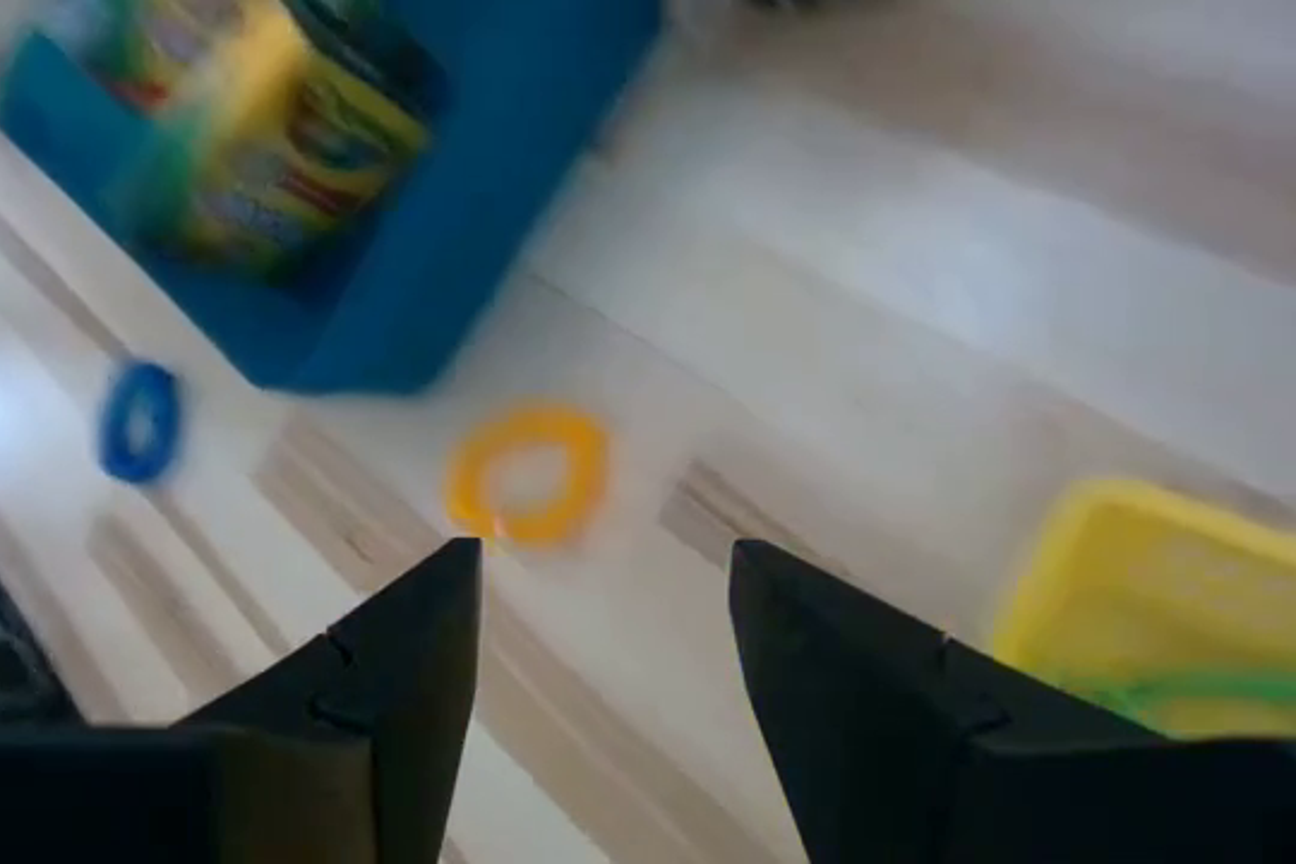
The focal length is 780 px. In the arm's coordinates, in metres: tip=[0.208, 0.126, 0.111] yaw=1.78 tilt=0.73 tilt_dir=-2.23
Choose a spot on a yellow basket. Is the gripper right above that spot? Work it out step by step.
Yellow basket: at (1172, 598)
Where the gripper would land: (800, 569)
Gap right in the image ≈ 0.081 m
Gap up in the image ≈ -0.007 m
Image right, in the arm's axes = (cos(yaw), sin(yaw)) = (cos(1.78), sin(1.78)) = (-0.208, 0.978)
Image up, in the arm's axes = (-sin(yaw), cos(yaw)) = (-0.978, -0.208)
Move = gap right * image right + gap up * image up = 0.081 * (-0.208, 0.978) + (-0.007) * (-0.978, -0.208) = (-0.010, 0.081) m
New position = tip + move = (0.208, 0.126) + (-0.010, 0.081) = (0.198, 0.207) m
Length of the move = sqrt((-0.010)^2 + 0.081^2) = 0.082 m
Lined up (within 0.02 m)? 0.082 >= 0.02, so no
